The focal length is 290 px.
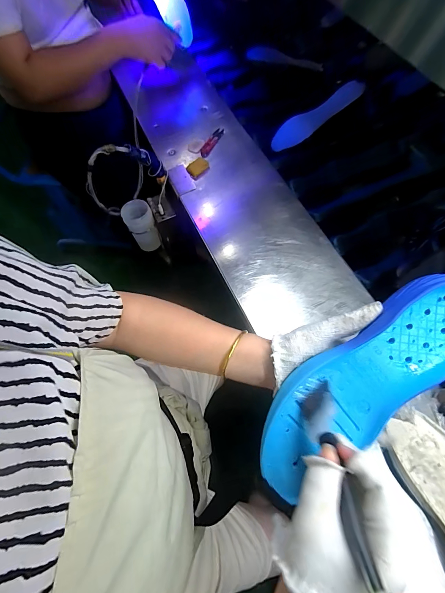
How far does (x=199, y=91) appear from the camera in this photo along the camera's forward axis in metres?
0.86

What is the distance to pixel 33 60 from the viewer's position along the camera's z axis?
2.056 ft

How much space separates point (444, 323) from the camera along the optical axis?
297 mm

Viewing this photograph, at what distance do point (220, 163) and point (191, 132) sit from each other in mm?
130

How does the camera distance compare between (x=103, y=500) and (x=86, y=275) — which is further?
(x=86, y=275)

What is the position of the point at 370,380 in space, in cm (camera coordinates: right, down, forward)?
(15.1, 8.6, 30.2)

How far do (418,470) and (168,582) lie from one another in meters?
0.40

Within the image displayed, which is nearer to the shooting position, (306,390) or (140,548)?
(140,548)

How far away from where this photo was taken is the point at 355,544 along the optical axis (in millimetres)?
195

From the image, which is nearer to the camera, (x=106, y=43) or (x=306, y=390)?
(x=306, y=390)

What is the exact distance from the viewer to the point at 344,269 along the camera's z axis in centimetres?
59.9

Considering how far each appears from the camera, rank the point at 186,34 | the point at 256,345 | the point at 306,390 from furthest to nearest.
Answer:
the point at 186,34 > the point at 256,345 > the point at 306,390

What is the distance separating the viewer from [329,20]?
0.97m

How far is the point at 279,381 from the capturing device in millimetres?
312

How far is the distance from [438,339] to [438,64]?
0.939 ft

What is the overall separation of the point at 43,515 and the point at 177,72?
39.88 inches

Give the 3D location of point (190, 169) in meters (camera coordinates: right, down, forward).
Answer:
(-0.077, -0.303, 0.704)

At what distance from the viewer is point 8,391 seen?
6.86 inches

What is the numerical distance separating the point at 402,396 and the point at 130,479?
0.845 feet

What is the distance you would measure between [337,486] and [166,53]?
927 millimetres

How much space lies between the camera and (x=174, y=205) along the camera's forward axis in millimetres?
749

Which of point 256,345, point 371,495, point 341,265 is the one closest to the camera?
point 371,495

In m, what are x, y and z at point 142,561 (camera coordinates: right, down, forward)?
(-0.055, 0.182, 0.202)
